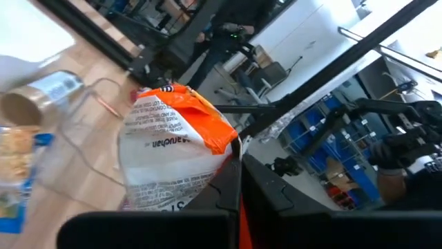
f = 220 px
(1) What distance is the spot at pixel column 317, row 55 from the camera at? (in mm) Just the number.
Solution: 4268
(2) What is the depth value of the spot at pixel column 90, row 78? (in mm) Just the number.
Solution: 500
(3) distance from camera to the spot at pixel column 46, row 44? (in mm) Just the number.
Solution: 362
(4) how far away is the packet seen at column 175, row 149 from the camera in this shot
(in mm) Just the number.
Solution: 110
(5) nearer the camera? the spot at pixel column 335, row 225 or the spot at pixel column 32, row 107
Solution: spot at pixel column 335, row 225
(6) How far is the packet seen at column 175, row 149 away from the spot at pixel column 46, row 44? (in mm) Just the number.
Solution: 395
